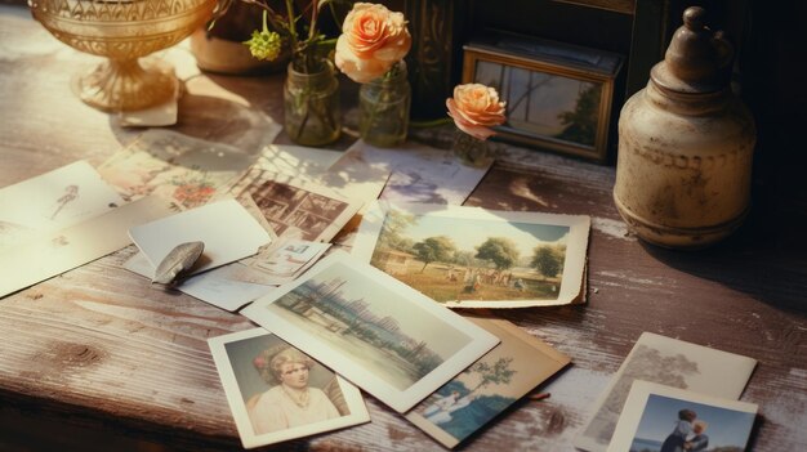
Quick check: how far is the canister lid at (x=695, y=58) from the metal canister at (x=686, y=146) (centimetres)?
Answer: Roughly 6 centimetres.
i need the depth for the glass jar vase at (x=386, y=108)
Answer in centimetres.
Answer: Looks like 124 centimetres.
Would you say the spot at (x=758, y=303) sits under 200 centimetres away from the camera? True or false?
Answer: True.
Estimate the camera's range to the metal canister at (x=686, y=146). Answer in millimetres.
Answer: It's roughly 1068 millimetres from the lens.
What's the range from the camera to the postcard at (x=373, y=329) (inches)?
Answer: That's 42 inches.
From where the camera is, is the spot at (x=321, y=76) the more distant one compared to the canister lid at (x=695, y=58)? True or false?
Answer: True.
